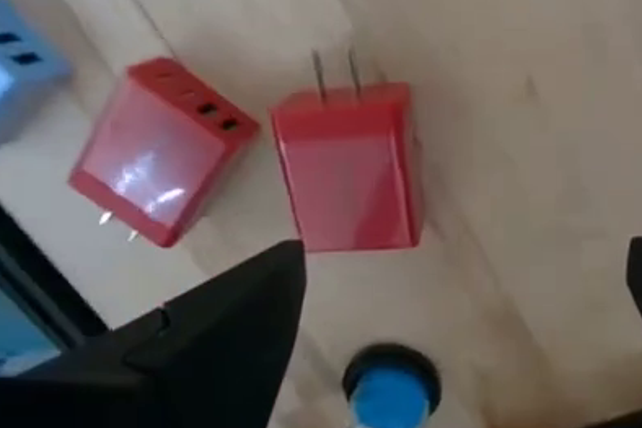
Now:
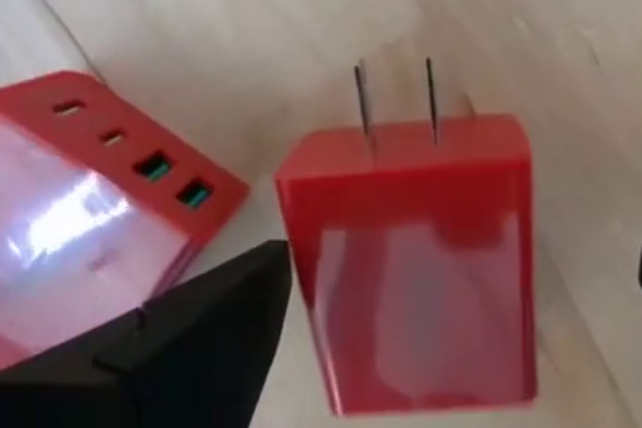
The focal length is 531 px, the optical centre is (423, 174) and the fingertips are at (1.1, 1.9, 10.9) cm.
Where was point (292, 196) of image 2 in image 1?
[280, 125]
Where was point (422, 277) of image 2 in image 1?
[349, 170]
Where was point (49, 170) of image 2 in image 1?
[157, 111]
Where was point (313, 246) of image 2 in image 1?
[290, 152]
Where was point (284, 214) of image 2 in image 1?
[275, 134]
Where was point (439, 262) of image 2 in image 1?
[357, 161]
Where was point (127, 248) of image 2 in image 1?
[196, 153]
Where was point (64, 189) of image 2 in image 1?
[164, 122]
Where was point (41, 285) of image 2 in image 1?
[152, 174]
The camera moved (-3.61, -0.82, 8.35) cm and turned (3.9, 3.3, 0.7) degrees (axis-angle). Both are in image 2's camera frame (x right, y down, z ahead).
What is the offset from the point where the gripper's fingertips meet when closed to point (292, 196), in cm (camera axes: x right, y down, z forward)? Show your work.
Same point in image 1: (280, 125)
Lens distortion: small
Corrected for the turn = (280, 125) rotated by (-3.9, -3.3, -0.7) degrees = (247, 163)
Shift in x = 247 - 292 = -45 px
Pixels from centre = 247 - 423 = -176 px
Depth = (focal length * move right - pixels from centre * move ahead) / shift = (531 * (-3.61) - (-176) * 8.35) / (-45) = (-1916.91 - (-1469.6)) / (-45) = -447.31 / (-45) = 9.9 cm
Right of the camera = (x - centre x) * depth / focal length = (292 - 423) * 9.9 / 531 = -2.4 cm
Down from the camera = (y - centre y) * depth / focal length = (196 - 174) * 9.9 / 531 = 0.4 cm
Offset = (right, down, depth) - fingertips = (-2.4, 0.4, 9.9) - (1.1, 1.9, 10.9) = (-3.5, -1.5, -1.0) cm
Between the fingers? maybe
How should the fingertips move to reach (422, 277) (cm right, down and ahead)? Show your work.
Same point in image 1: (349, 170)
Lens distortion: small
Corrected for the turn = (349, 170) rotated by (-3.9, -3.3, -0.7) degrees = (318, 207)
Shift in x = 318 - 422 = -104 px
Pixels from centre = 318 - 423 = -105 px
Depth = (focal length * move right - pixels from centre * move ahead) / shift = (531 * (-3.61) - (-105) * 8.35) / (-104) = (-1916.91 - (-876.75)) / (-104) = -1040.16 / (-104) = 10.0 cm
Right of the camera = (x - centre x) * depth / focal length = (422 - 423) * 10.0 / 531 = 0.0 cm
Down from the camera = (y - centre y) * depth / focal length = (277 - 174) * 10.0 / 531 = 1.9 cm
Offset = (right, down, depth) - fingertips = (0.0, 1.9, 10.0) - (1.1, 1.9, 10.9) = (-1.1, 0.0, -0.9) cm
Between the fingers? yes
